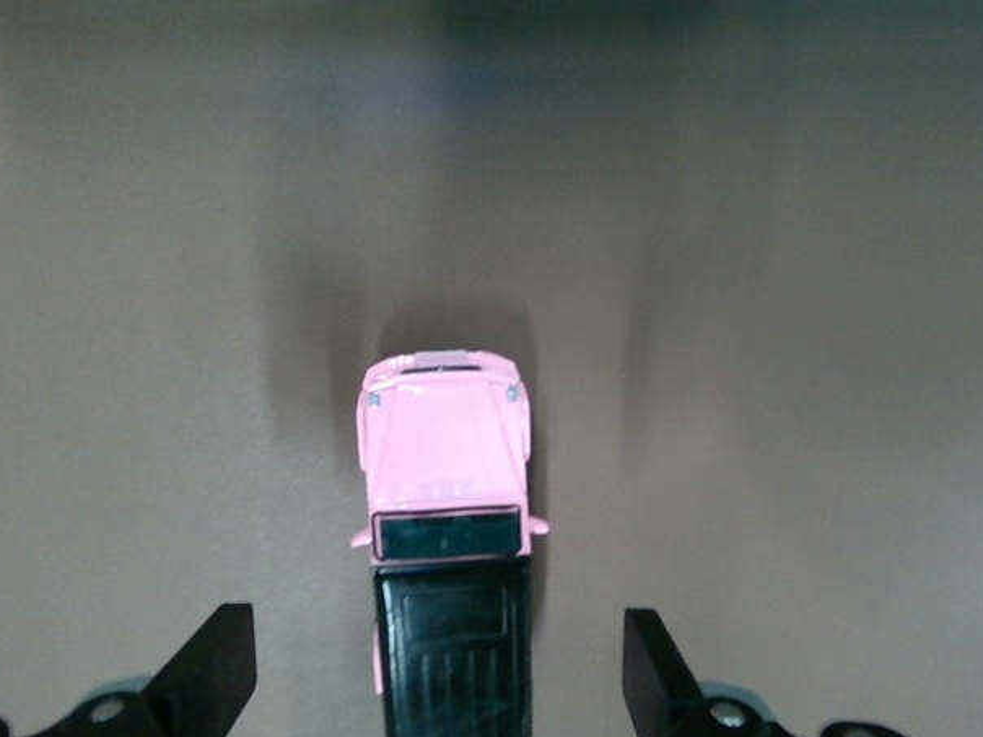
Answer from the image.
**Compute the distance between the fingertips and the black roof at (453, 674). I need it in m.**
0.015

